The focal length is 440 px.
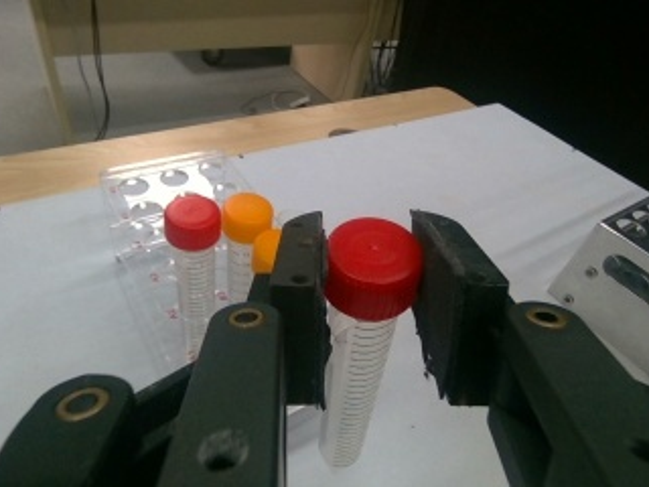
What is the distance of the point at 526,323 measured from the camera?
0.070 meters

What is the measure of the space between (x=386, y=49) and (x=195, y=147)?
180.6 centimetres

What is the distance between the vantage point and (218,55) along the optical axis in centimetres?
222.2

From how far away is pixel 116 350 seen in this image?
25.5 cm

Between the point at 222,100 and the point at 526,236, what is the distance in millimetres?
1803

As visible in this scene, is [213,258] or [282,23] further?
[282,23]

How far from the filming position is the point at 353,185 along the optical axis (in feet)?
1.368

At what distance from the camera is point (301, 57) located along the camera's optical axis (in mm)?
2255

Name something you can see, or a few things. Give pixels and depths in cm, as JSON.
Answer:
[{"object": "red-capped tube", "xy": [370, 335], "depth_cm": 10.6}]

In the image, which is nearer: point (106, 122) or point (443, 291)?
point (443, 291)

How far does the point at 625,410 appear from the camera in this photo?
5.3cm

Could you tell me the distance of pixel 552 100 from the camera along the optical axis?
1.090m

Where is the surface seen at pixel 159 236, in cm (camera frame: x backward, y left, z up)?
(-23.2, 8.7, 0.4)

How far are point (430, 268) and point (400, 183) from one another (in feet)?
1.134

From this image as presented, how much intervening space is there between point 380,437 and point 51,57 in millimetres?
1505

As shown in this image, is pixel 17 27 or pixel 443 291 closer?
pixel 443 291

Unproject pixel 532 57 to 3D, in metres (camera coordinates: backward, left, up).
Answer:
(-1.110, -0.525, 0.470)

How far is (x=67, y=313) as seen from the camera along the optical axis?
0.880 ft
